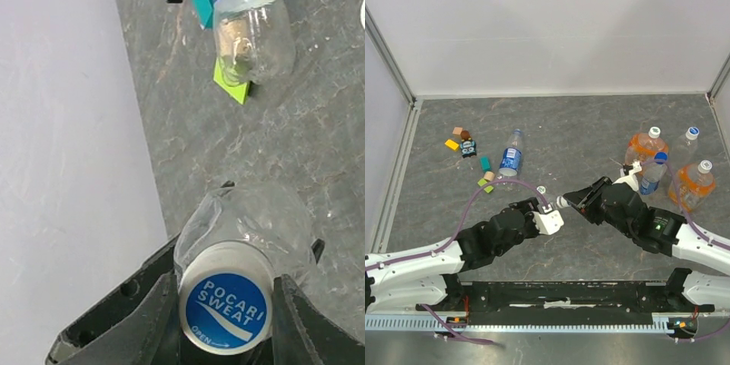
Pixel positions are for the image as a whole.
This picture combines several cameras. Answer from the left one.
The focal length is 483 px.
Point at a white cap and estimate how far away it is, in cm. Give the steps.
Position in the image: (226, 309)
Edge pixels: (223, 355), (228, 240)
Apparent size = sqrt((228 - 223)**2 + (355 - 240)**2) = 115 px
Real size ~ 3.6 cm
Distance from the camera = focal length * real size / apparent size = 483 * 3.6 / 115 = 15.1 cm
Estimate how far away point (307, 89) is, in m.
0.387
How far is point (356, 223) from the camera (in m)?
0.371
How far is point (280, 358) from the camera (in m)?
0.121
